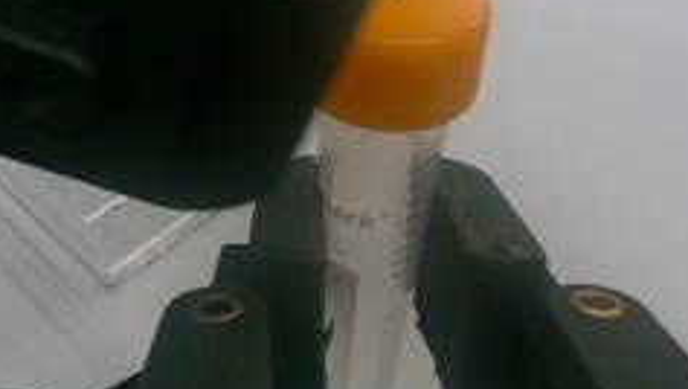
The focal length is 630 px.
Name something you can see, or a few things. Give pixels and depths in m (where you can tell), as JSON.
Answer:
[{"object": "clear plastic tray", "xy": [71, 210]}, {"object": "orange cap", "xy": [407, 44], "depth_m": 0.061}]

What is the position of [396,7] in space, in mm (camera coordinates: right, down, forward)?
(5, -19, 64)

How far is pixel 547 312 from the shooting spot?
2.92 inches

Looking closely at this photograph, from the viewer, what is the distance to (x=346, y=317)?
9.3 cm

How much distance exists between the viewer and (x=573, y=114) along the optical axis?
0.276m

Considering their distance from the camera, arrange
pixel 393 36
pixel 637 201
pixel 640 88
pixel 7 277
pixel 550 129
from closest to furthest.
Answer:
pixel 393 36 → pixel 7 277 → pixel 637 201 → pixel 550 129 → pixel 640 88

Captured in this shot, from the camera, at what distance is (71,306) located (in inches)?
8.02

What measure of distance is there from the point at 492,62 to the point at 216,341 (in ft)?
0.858

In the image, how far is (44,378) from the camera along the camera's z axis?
186 millimetres

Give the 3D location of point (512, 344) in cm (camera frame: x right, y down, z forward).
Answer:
(2.1, 1.9, 7.8)

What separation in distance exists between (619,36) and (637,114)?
0.060 m

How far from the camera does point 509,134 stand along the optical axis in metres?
0.266

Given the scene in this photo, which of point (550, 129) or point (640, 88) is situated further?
point (640, 88)

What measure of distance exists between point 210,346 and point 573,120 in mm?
242

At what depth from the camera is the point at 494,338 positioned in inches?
3.06

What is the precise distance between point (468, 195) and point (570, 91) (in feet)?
0.724

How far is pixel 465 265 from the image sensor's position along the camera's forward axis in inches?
3.04

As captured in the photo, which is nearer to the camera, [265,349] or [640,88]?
[265,349]
